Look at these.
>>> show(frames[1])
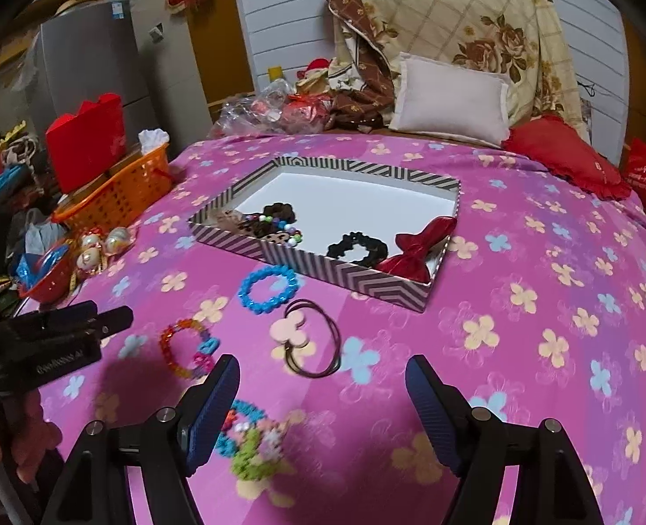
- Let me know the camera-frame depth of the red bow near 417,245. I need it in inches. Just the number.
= 10.4
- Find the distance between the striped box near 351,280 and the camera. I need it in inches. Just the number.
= 9.8
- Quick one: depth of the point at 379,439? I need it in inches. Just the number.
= 6.1
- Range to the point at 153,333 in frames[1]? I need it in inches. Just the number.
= 9.9
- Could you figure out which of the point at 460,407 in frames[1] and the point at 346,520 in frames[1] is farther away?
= point at 346,520 in frames[1]
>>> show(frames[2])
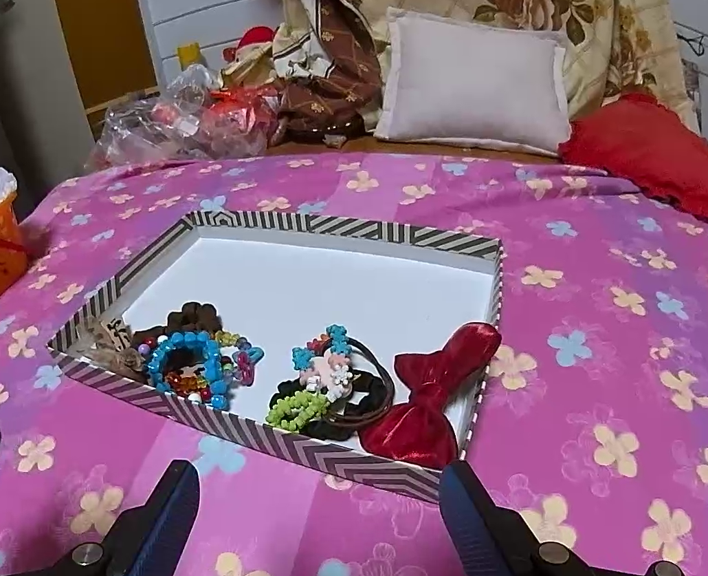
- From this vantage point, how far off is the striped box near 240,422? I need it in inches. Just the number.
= 8.5
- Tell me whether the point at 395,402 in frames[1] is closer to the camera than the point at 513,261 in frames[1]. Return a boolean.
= true
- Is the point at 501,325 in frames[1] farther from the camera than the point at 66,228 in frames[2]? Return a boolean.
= false
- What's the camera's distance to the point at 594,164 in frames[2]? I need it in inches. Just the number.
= 24.9
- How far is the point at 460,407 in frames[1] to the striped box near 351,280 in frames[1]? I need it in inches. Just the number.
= 7.2
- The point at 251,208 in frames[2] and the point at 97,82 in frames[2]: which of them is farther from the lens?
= point at 97,82 in frames[2]
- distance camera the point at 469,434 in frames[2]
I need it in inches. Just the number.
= 7.7
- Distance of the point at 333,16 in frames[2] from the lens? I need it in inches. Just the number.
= 32.0
